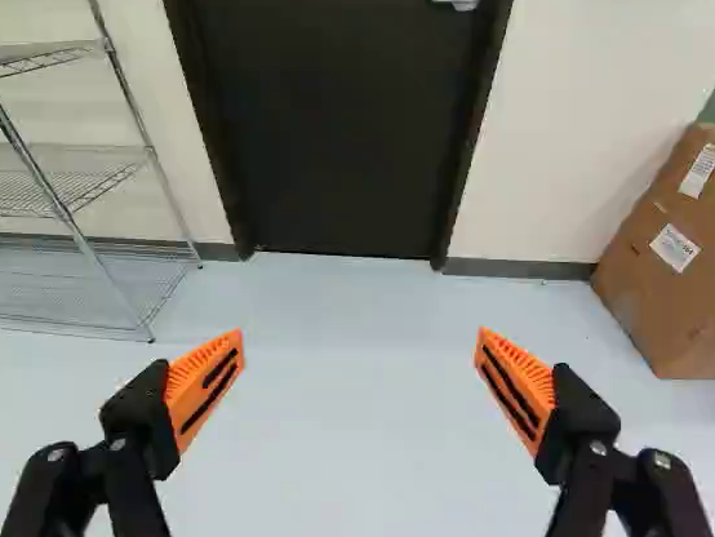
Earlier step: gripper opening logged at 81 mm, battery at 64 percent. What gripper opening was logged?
The logged gripper opening was 81 mm.

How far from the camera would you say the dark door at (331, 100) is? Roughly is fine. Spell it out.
One thousand sixty-four millimetres

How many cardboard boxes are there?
There is one cardboard box.

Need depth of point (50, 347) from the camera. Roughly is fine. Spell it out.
One thousand forty millimetres

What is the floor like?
The floor is smooth and pale, a light bluish grey.

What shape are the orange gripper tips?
They are wedge-shaped, narrowing to the tip.

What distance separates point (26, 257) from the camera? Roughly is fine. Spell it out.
One thousand three hundred ninety-four millimetres

